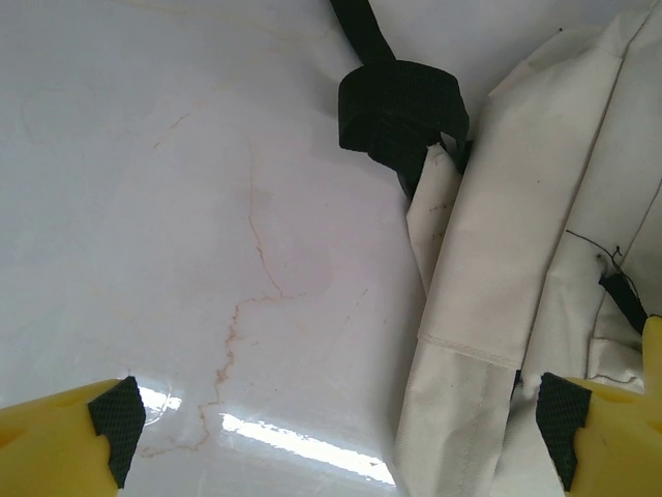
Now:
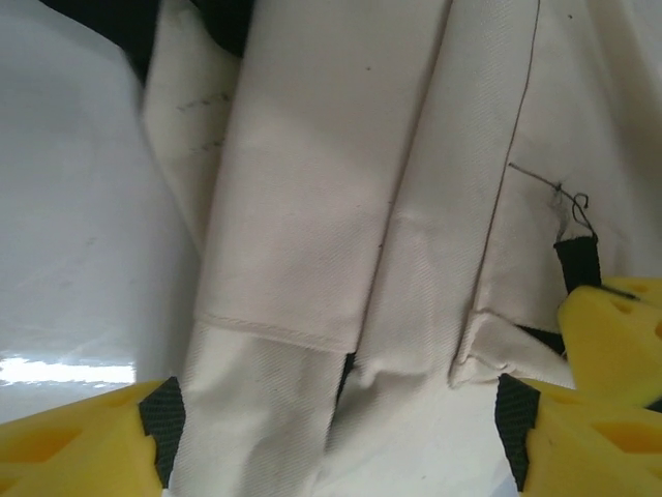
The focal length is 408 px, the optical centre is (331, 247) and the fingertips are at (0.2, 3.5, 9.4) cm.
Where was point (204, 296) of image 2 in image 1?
[425, 322]
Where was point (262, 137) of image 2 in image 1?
[469, 223]
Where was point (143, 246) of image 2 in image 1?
[394, 297]
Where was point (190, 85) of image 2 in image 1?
[437, 196]
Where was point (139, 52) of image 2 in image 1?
[410, 178]
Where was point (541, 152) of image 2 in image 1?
out of view
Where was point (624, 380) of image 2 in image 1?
out of view
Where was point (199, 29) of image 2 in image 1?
[448, 164]
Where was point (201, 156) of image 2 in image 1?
[437, 240]
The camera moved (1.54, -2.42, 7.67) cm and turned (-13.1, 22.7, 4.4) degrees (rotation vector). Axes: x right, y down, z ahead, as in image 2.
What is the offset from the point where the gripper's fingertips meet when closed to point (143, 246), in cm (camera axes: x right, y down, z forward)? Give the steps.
Match in image 1: (394, 297)
Lens distortion: small
With the camera's turn undone = (394, 297) rotated by (13.1, -22.7, -4.4) degrees = (229, 204)
Shift in x = 229 - 143 = 86 px
Pixels from centre = 229 - 331 = -102 px
Depth = (focal length * move right - pixels from centre * move ahead) / shift = (408 * 1.54 - (-102) * 7.67) / 86 = (628.32 - (-782.34)) / 86 = 1410.66 / 86 = 16.4 cm
Right of the camera = (x - centre x) * depth / focal length = (143 - 331) * 16.4 / 408 = -7.6 cm
Down from the camera = (y - centre y) * depth / focal length = (246 - 247) * 16.4 / 408 = 0.0 cm
Offset = (right, down, depth) - fingertips = (-7.6, 0.0, 16.4) - (0.2, 3.5, 9.4) = (-7.8, -3.5, 7.0) cm
Is that point where the fingertips would close? no
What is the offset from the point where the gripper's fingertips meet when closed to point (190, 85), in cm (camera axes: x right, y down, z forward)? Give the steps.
Match in image 1: (437, 196)
Lens distortion: small
With the camera's turn undone = (437, 196) rotated by (13.1, -22.7, -4.4) degrees = (265, 96)
Shift in x = 265 - 190 = 75 px
Pixels from centre = 265 - 331 = -66 px
Depth = (focal length * move right - pixels from centre * move ahead) / shift = (408 * 1.54 - (-66) * 7.67) / 75 = (628.32 - (-506.22)) / 75 = 1134.54 / 75 = 15.1 cm
Right of the camera = (x - centre x) * depth / focal length = (190 - 331) * 15.1 / 408 = -5.2 cm
Down from the camera = (y - centre y) * depth / focal length = (85 - 247) * 15.1 / 408 = -6.0 cm
Offset = (right, down, depth) - fingertips = (-5.2, -6.0, 15.1) - (0.2, 3.5, 9.4) = (-5.4, -9.5, 5.7) cm
Is that point where the fingertips would close? no
